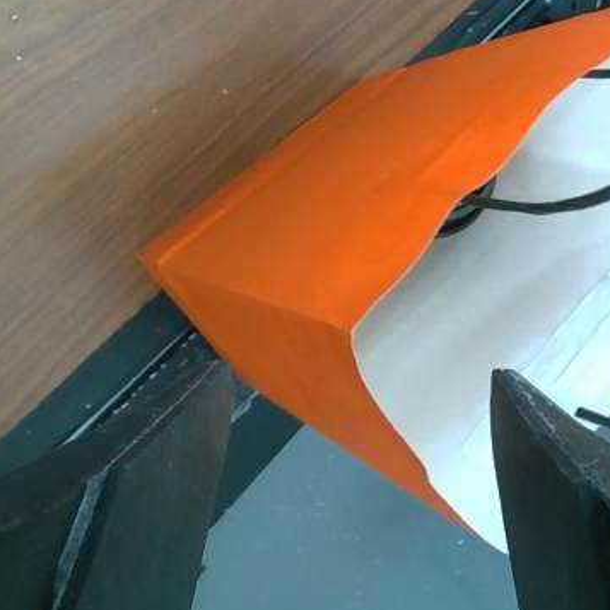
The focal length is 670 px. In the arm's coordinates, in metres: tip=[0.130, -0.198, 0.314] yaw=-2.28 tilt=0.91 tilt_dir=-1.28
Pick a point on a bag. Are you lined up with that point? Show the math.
Bag: at (347, 228)
Going straight down, the gripper lands at: (78, 220)
Gap right in the picture ≈ 0.046 m
Gap up in the picture ≈ 0.016 m
Picture right, in the arm's axes = (cos(yaw), sin(yaw)) = (cos(-2.28), sin(-2.28)) = (-0.651, -0.759)
Picture up, in the arm's axes = (-sin(yaw), cos(yaw)) = (0.759, -0.651)
Move = gap right * picture right + gap up * picture up = 0.046 * (-0.651, -0.759) + 0.016 * (0.759, -0.651) = (-0.018, -0.045) m
Target = tip + move = (0.130, -0.198) + (-0.018, -0.045) = (0.112, -0.243) m
Distance to move = sqrt((-0.018)^2 + (-0.045)^2) = 0.048 m
Lined up (within 0.02 m)? 0.048 >= 0.02, so no
